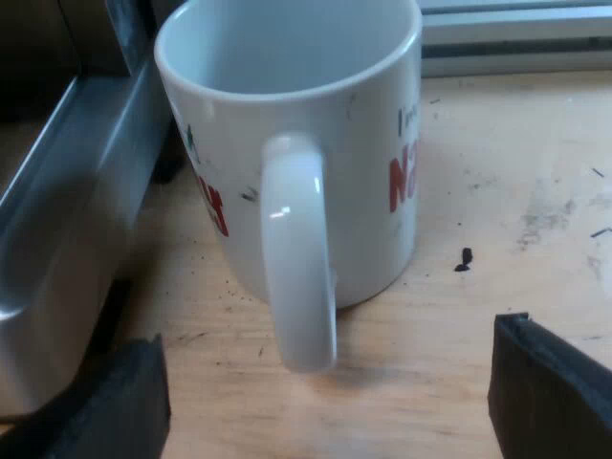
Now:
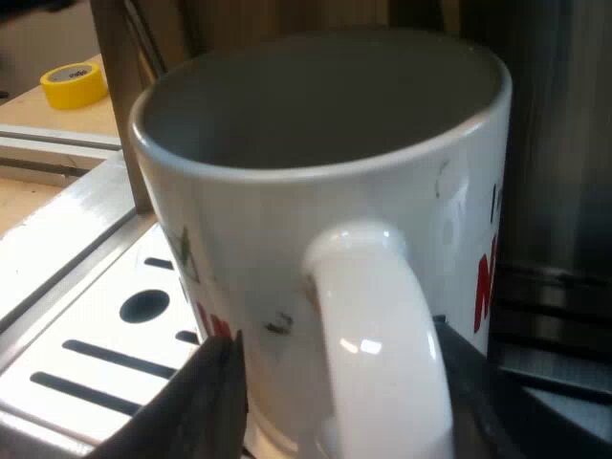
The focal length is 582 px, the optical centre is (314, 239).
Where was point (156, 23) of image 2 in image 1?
out of view
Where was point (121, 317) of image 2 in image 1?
out of view
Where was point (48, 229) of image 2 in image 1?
out of view
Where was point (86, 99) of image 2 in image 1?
out of view
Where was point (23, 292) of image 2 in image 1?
out of view
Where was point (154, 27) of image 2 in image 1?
out of view
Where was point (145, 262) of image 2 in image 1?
out of view
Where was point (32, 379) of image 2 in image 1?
out of view
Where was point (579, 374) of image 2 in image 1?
out of view
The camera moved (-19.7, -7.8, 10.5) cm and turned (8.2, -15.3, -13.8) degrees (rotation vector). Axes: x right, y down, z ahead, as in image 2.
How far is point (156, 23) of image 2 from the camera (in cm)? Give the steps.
In image 1: out of view, so can't triangulate
Estimated depth ≈ 21.4 cm
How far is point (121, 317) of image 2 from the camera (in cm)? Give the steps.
In image 1: out of view, so can't triangulate
Estimated depth ≈ 22.3 cm
